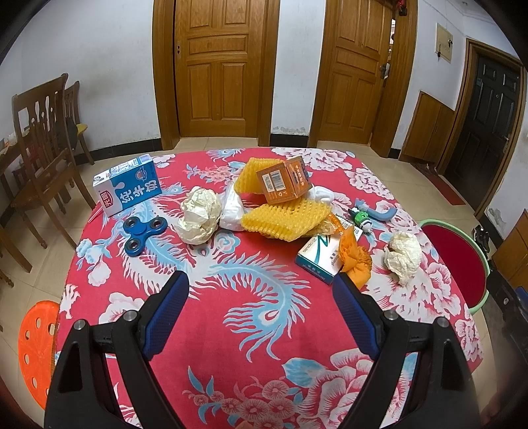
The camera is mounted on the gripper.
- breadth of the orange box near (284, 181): 5.9 cm.
